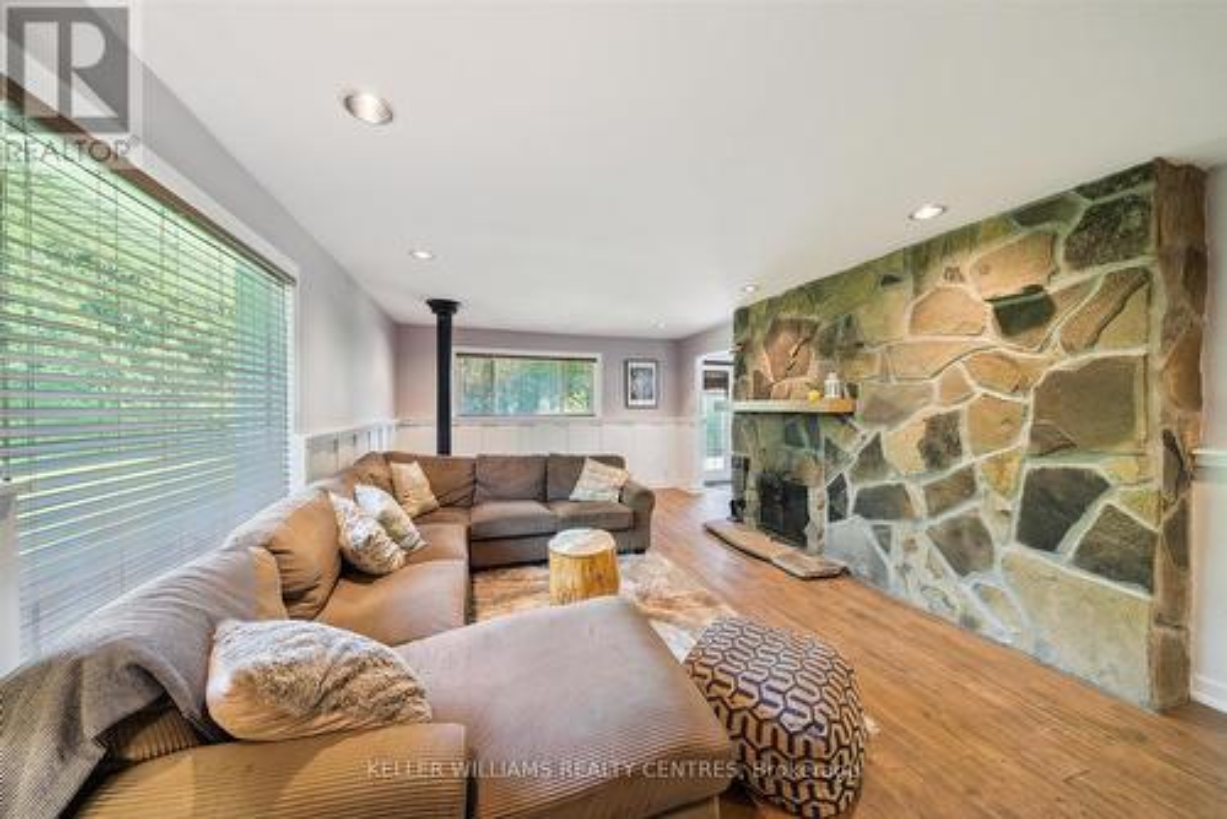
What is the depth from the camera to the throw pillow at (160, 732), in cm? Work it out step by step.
Edge pixels: (108, 748), (190, 723)
Real size across the view ≈ 16.3 cm
Size in the image = √((190 - 108)² + (748 - 723)²) = 86 px
Focal length ≈ 440 px
Depth = focal length · real size / size in the image = 440 · 16.3 / 86 = 83.4 cm
